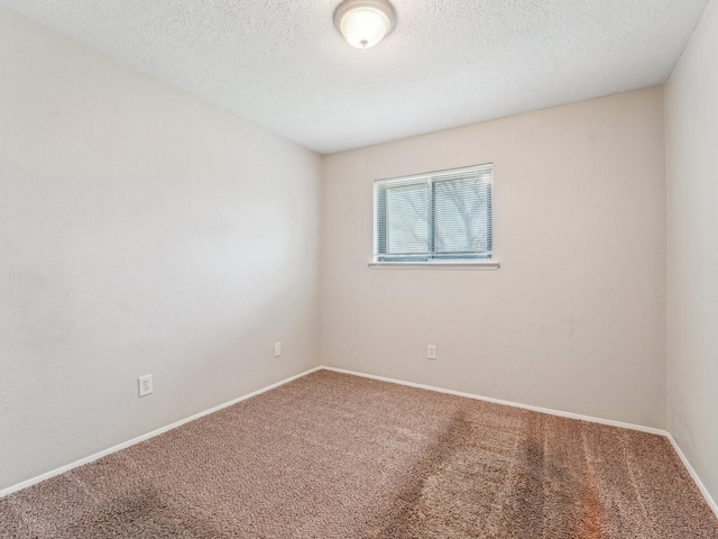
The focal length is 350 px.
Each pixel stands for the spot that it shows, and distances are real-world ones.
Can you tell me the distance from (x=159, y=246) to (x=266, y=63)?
1.33 m

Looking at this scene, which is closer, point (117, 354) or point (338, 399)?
point (117, 354)

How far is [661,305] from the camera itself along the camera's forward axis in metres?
2.27

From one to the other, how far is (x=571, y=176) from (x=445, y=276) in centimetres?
119

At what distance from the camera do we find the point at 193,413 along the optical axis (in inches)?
98.3

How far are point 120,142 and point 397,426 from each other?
2.50 metres

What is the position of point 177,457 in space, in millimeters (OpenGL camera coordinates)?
(-1026, -1064, -1978)

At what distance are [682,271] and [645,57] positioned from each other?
4.06 ft

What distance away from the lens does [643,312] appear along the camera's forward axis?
91.2 inches

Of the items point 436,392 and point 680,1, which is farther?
point 436,392

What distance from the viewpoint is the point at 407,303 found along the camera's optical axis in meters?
3.24

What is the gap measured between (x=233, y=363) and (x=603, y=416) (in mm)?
2744

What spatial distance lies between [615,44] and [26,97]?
9.99 ft

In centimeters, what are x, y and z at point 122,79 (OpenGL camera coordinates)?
(-141, 113, -208)

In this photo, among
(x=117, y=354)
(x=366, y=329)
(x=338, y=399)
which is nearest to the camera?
(x=117, y=354)

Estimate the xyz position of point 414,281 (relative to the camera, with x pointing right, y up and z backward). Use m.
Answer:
(0.51, -0.11, -3.21)

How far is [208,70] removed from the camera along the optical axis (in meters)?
2.17

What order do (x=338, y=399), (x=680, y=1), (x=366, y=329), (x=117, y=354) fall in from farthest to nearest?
1. (x=366, y=329)
2. (x=338, y=399)
3. (x=117, y=354)
4. (x=680, y=1)

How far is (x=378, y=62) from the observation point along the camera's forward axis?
2.08 meters

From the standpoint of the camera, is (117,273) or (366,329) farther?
(366,329)

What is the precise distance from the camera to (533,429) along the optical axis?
234 centimetres

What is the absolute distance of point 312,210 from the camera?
11.9 ft

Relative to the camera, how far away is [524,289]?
2713 mm
